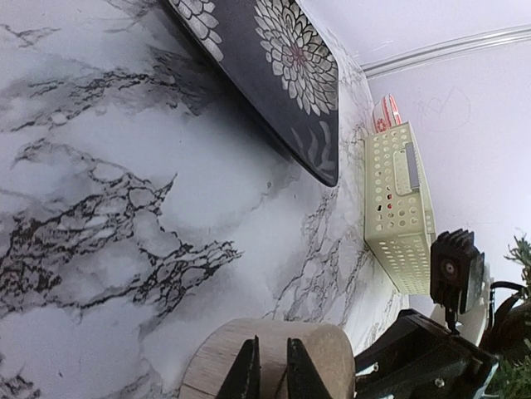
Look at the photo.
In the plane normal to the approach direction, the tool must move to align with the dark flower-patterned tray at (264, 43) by 0.3 inches left and 4.8 inches up.
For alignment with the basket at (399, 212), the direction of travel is right.
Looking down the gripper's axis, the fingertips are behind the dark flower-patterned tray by 7.0 inches.
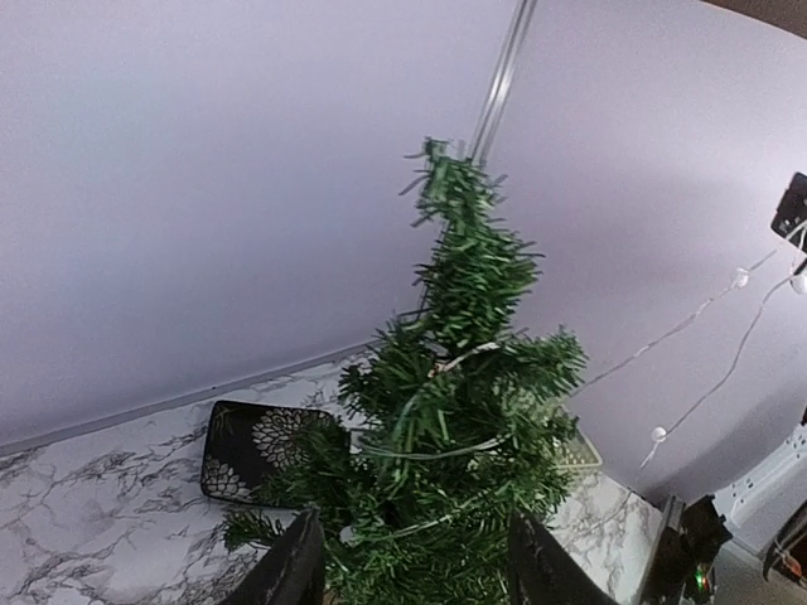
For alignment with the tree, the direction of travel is right.
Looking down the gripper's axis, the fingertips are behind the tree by 4.2 inches.
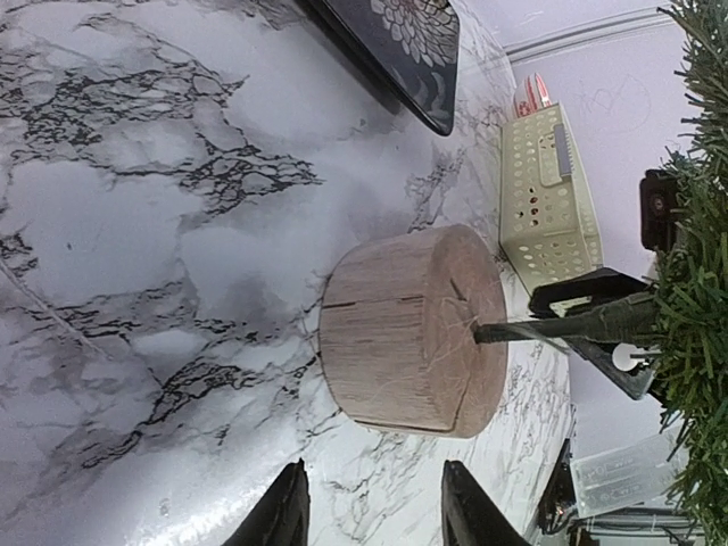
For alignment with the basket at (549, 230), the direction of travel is right.
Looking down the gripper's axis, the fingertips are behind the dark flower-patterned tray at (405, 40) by 9.0 inches.
